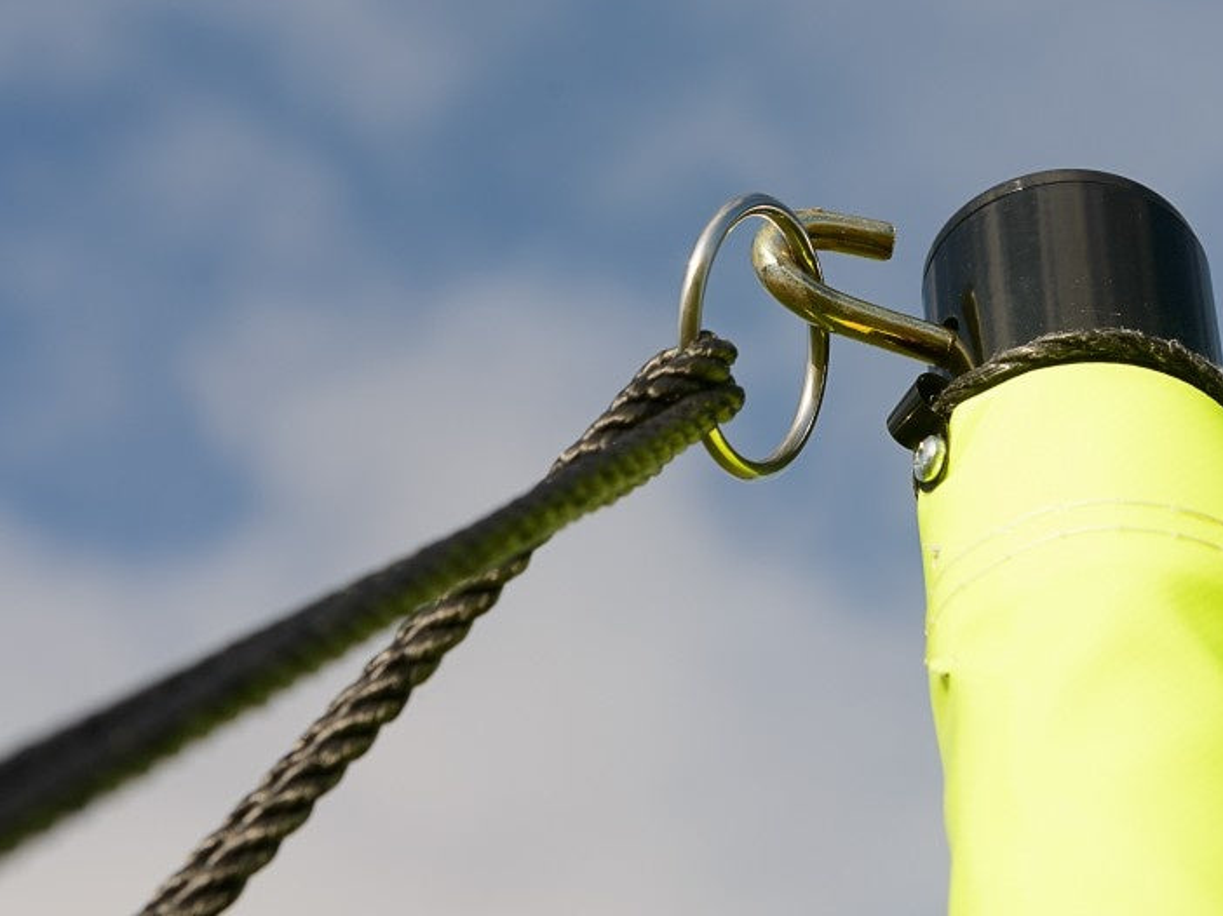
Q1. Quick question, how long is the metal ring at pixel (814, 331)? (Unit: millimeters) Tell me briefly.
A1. About 48 millimetres, I think.

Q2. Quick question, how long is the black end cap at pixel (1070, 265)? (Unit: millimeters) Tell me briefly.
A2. About 50 millimetres, I think.

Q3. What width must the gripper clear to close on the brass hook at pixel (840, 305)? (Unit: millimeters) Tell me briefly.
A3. Around 23 millimetres across.

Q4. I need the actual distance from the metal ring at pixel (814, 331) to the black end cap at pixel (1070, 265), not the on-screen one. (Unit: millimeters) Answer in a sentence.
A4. It comes to 48 millimetres.

